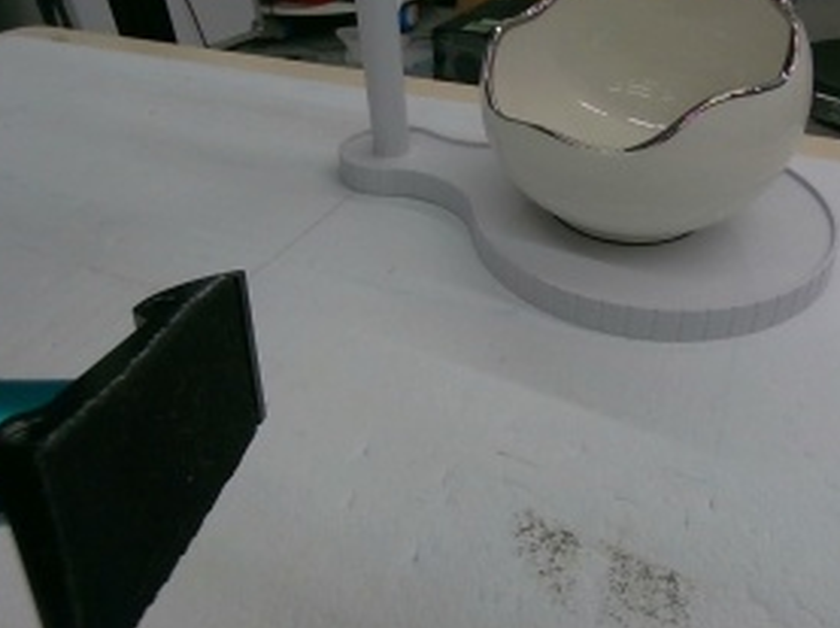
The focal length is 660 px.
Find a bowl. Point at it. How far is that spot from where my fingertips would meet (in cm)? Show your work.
Where the fingertips would meet: at (551, 307), depth ≈ 11.2 cm
Bowl: at (650, 68), depth ≈ 30.5 cm
Forward = object depth - fingertip depth = 30.5 - 11.2 = 19.3 cm
Right of the fingertips ≈ 6.1 cm
Down from the fingertips ≈ -9.9 cm
Distance = sqrt(forward^2 + right^2 + down^2) = sqrt(19.3^2 + 6.1^2 + (-9.9)^2) = 22.5 cm
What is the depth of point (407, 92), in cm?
49.9
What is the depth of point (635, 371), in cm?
24.0
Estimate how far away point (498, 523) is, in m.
0.19
